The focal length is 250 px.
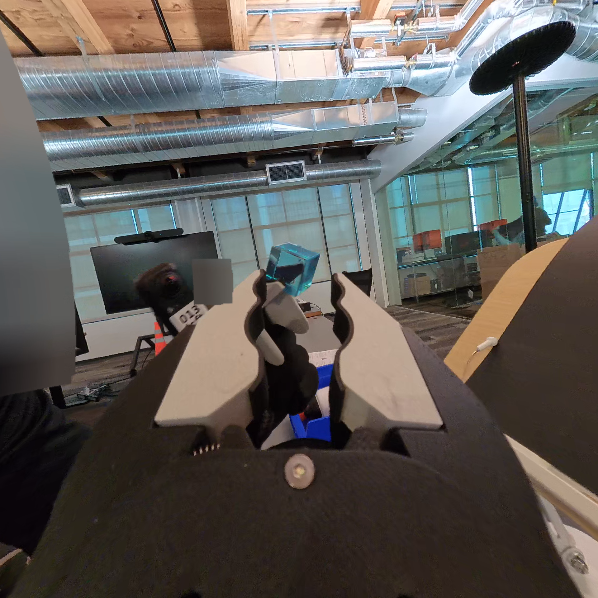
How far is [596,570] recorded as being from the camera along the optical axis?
0.242m

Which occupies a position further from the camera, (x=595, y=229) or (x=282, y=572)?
(x=595, y=229)

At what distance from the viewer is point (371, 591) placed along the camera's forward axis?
37 mm

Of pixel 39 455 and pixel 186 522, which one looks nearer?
pixel 186 522

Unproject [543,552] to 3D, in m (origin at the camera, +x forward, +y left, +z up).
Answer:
(0.043, -0.042, -0.044)

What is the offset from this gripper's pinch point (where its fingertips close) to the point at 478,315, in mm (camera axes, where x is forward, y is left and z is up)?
(163, -226, -35)

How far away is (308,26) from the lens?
2531 mm

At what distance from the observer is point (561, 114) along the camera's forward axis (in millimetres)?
3211

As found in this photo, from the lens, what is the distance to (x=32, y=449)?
27.8 cm

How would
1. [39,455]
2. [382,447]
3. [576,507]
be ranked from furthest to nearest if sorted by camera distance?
[39,455] > [576,507] > [382,447]

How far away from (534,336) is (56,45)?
399.9cm

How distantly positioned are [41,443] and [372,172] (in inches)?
212.66

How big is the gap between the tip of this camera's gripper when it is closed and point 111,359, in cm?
560.0

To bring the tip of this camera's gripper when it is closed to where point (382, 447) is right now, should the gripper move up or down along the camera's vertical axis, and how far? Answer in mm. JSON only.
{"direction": "down", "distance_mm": 54}

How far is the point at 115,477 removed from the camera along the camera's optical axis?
52 millimetres

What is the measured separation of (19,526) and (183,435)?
16.54 inches

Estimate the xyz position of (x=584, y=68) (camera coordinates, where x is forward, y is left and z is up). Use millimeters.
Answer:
(2405, -2739, 2204)

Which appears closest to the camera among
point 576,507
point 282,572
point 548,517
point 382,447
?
point 282,572

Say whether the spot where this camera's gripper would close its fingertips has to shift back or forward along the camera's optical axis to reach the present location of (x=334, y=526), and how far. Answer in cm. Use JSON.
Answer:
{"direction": "back", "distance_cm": 11.0}

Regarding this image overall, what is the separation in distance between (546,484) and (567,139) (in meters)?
5.470

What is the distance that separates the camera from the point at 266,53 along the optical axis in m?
2.316

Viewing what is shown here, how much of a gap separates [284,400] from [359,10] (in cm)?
365.9

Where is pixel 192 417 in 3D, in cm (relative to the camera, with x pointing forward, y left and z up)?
(6.3, 2.7, -3.0)

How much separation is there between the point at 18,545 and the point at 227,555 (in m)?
0.463

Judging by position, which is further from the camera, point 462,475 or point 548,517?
point 548,517

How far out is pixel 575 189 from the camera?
3.585 metres

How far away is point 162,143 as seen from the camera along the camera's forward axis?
114.37 inches
